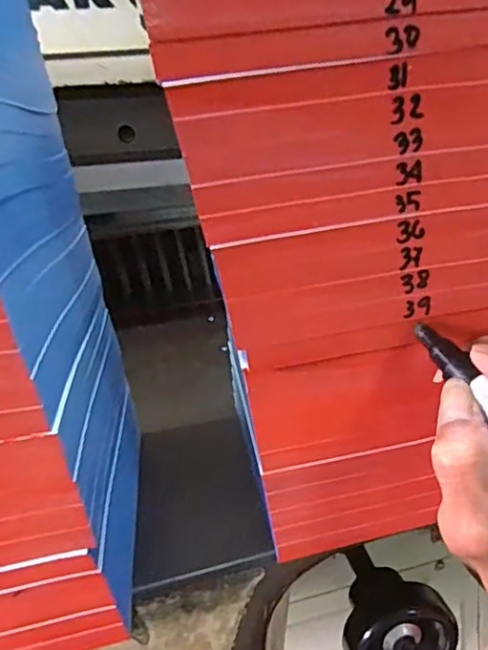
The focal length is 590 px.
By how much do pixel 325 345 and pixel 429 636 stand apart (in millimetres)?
217

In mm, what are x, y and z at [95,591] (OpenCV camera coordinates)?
(-59, 110, 242)

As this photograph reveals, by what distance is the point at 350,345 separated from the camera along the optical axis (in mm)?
241

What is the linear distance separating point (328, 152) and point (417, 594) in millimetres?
258

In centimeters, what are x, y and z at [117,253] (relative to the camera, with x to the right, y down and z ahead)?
(-10.3, -5.7, 56.3)

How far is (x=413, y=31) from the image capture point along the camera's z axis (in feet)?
0.666

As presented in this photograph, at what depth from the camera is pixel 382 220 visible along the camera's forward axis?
8.84 inches

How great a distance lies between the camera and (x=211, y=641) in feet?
0.914

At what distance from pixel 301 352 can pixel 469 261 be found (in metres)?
0.078

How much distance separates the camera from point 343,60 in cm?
20.6

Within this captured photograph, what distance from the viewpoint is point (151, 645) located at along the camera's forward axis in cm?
27.6

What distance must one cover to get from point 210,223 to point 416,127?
0.264 feet

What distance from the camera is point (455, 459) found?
0.640 feet

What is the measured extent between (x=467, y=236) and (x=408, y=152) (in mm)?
41

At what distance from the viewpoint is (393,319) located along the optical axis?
0.780 feet

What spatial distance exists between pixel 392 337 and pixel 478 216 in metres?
0.058

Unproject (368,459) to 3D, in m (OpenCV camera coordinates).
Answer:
(0.059, 0.064, 0.267)

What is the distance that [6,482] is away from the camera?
22.5 cm
